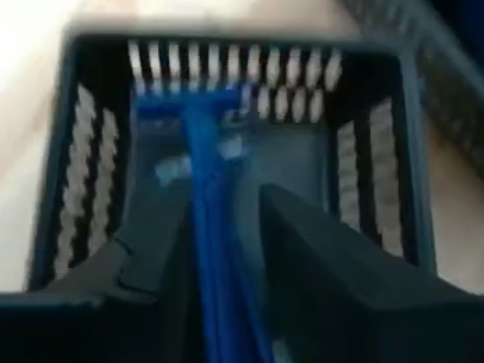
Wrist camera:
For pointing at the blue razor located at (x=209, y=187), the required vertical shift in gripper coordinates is down.
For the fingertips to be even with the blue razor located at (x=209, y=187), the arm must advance 0.047 meters.
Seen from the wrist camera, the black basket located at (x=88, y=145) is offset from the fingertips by 0.044 meters to the left.
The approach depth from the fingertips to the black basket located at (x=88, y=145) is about 0.050 meters.
